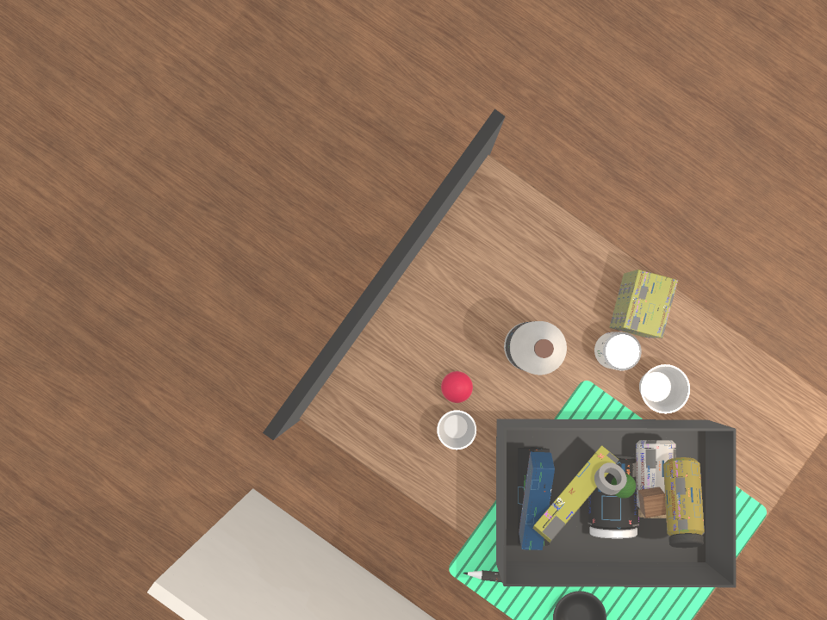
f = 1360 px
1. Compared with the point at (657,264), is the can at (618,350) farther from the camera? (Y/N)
N
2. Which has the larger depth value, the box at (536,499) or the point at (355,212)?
The point at (355,212)
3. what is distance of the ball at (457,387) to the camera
2.40 meters
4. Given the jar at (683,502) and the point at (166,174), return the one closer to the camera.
The jar at (683,502)
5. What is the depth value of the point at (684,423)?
2.36 meters
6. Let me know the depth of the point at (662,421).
2.40 meters
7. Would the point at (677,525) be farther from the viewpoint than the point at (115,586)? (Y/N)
N
